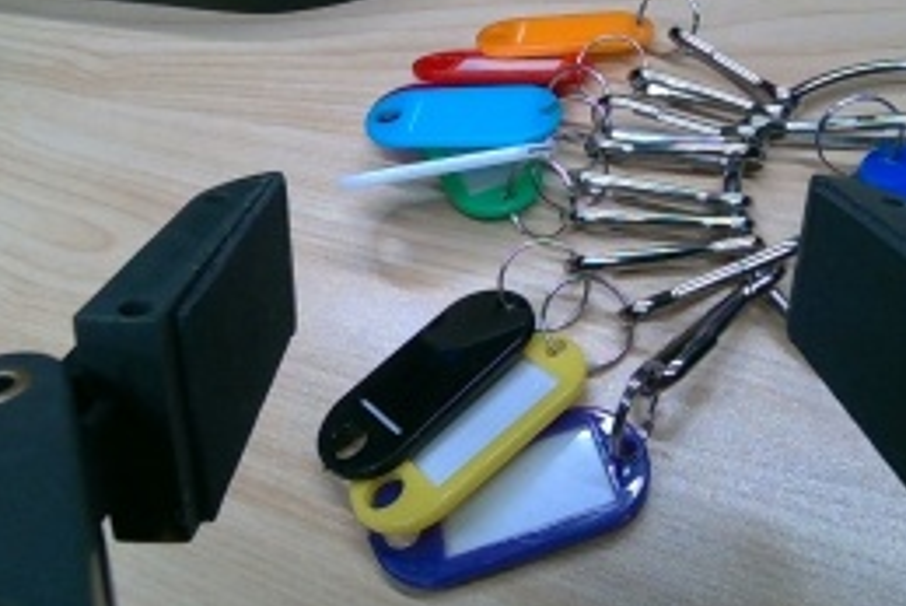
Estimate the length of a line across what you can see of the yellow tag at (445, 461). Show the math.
Real span ≈ 4.7 cm
Edges: (368, 524), (583, 350)
Apparent span = sqrt((583 - 368)^2 + (524 - 350)^2) = 277 px
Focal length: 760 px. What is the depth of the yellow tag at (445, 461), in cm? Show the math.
Depth = focal length * real span / apparent span = 760 * 4.7 / 277 = 12.9 cm
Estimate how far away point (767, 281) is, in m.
0.142
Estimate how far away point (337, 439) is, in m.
0.134
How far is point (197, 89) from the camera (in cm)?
22.2
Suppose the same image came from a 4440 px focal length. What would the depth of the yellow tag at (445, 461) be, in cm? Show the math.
Depth = focal length * real span / apparent span = 4440 * 4.7 / 277 = 75.3 cm
